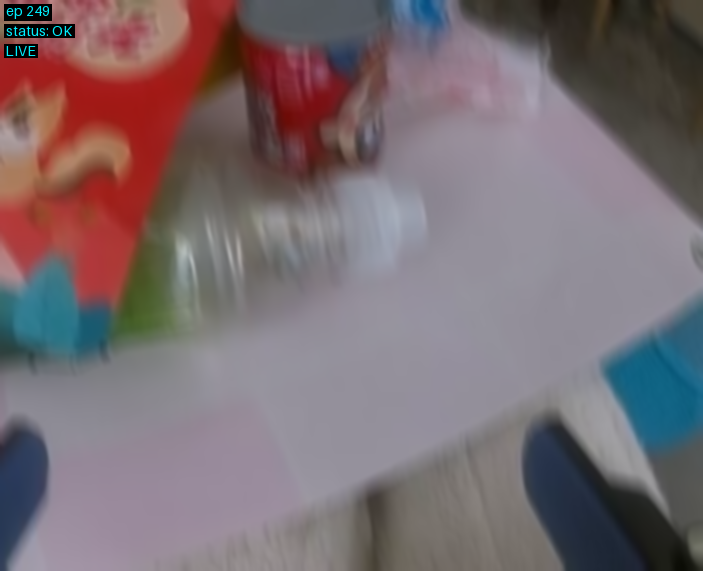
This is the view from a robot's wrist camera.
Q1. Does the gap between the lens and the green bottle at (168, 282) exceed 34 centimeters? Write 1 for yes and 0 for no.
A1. 0

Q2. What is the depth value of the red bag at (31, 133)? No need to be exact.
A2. The range from the camera to the red bag at (31, 133) is 17 centimeters.

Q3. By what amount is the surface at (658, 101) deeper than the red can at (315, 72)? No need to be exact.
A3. The camera's distance to the surface at (658, 101) is greater than its distance to the red can at (315, 72) by 101 centimeters.

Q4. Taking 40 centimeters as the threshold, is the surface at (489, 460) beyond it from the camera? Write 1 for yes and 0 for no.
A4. 0

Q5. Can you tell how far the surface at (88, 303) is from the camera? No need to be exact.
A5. The distance from the camera to the surface at (88, 303) comes out to 16 centimeters.

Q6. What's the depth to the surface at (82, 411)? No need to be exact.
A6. Along the camera's viewing axis, the surface at (82, 411) is 21 centimeters out.

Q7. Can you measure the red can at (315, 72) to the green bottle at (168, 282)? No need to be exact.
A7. The 3D distance between the red can at (315, 72) and the green bottle at (168, 282) comes to 10 centimeters.

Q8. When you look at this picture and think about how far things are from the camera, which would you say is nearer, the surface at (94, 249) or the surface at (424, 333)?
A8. Measured from the camera, the closer of the surface at (94, 249) and the surface at (424, 333) is the surface at (94, 249).

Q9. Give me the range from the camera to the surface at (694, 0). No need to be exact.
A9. Measured from the camera, the surface at (694, 0) is 137 centimeters away.

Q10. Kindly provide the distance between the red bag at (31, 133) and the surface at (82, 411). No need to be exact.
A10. The direct distance between the red bag at (31, 133) and the surface at (82, 411) works out to 10 centimeters.

